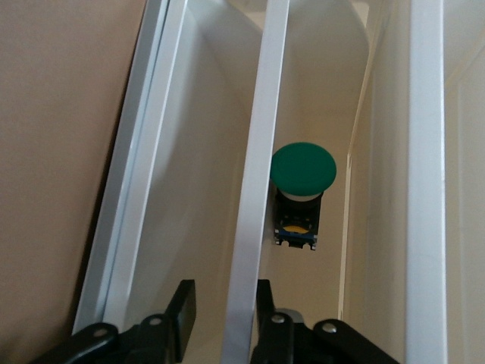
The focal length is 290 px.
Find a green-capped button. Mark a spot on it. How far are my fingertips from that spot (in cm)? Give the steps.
Where the fingertips would meet: at (226, 296), depth: about 16.4 cm
Green-capped button: at (304, 168), depth: about 16.4 cm
Ahead = object depth - fingertip depth = 16.4 - 16.4 = 0.0 cm
Right of the fingertips: about 4.3 cm
Down from the fingertips: about -7.1 cm
Straight-line distance = sqrt(ahead^2 + right^2 + down^2) = sqrt(0.0^2 + 4.3^2 + (-7.1)^2) = 8.3 cm
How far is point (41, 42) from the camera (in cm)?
12.0
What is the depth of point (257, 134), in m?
0.142
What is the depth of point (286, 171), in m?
0.165
